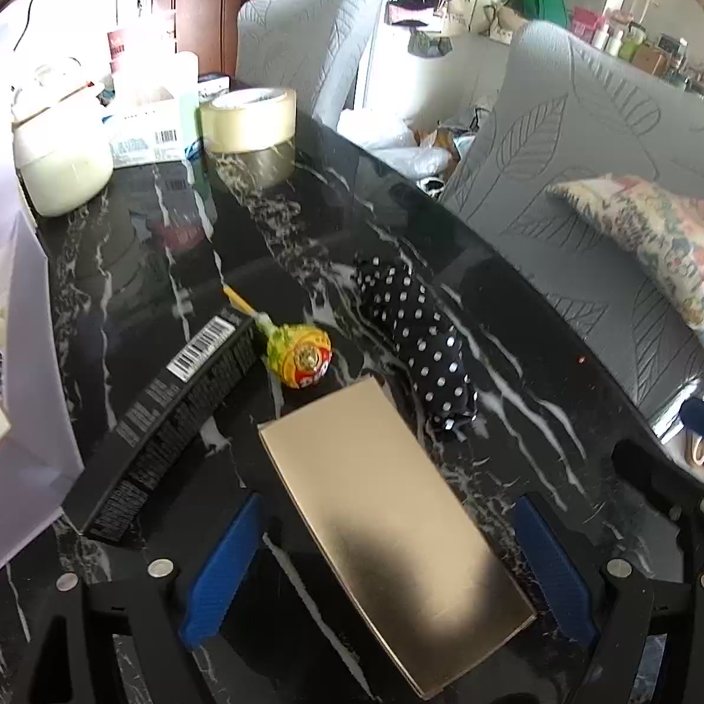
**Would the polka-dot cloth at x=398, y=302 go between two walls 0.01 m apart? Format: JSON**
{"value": false}

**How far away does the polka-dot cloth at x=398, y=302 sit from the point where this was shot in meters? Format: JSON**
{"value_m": 0.169}

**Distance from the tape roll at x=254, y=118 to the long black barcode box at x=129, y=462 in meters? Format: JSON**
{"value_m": 0.323}

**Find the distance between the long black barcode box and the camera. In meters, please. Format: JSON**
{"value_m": 0.109}

